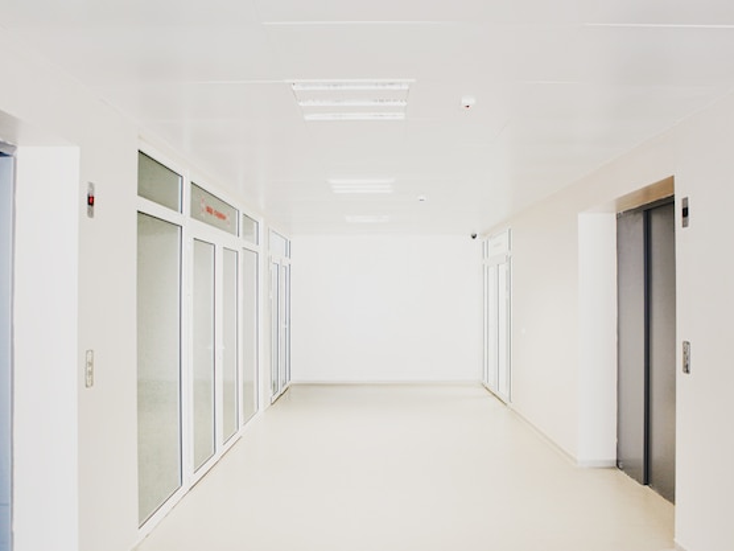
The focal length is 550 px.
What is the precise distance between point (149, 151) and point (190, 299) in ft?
4.70

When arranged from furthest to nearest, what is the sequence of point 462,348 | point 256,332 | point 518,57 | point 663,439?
point 462,348 → point 256,332 → point 663,439 → point 518,57

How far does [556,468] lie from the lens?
564cm

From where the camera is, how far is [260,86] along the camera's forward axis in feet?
10.2

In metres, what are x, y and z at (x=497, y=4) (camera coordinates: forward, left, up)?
(2.19, -0.52, 1.08)

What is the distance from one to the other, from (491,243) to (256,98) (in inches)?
313

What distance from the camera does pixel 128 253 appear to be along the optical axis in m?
3.55

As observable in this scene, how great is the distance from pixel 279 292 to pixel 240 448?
400cm

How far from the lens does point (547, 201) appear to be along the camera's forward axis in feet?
22.3

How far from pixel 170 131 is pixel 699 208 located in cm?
363

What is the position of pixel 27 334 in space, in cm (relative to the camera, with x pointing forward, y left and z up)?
(290, 179, -31)

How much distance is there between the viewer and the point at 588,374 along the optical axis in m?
5.69

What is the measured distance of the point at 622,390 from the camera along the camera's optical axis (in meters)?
5.56

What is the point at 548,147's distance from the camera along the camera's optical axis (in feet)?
14.5

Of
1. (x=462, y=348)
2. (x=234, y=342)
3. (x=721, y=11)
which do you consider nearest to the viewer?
(x=721, y=11)

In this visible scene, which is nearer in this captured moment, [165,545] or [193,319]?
[165,545]

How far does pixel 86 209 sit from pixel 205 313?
8.71ft

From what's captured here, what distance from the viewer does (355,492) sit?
4985 millimetres

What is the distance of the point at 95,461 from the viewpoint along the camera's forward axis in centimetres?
314

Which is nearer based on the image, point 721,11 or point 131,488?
point 721,11

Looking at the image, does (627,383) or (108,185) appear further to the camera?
(627,383)

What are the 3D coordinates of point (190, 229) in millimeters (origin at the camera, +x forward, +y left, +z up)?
(4992, 1603, 420)

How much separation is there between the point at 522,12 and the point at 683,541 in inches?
138
